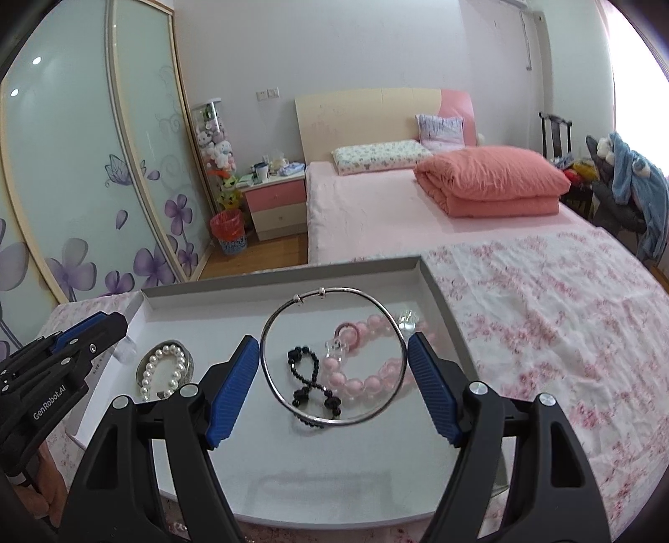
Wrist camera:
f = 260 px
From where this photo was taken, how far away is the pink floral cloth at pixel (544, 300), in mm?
That's 201 millimetres.
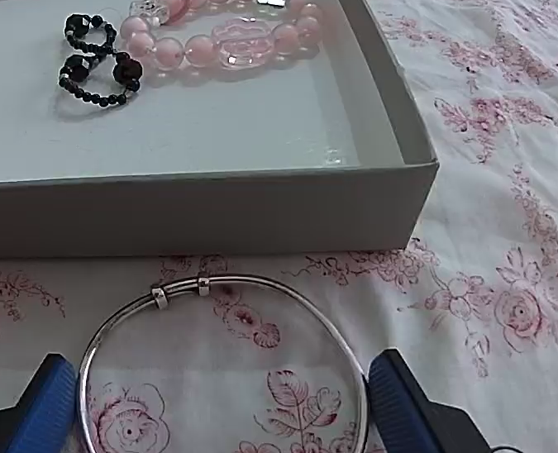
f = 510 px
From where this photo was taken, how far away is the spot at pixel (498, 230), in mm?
That's 160 millimetres.
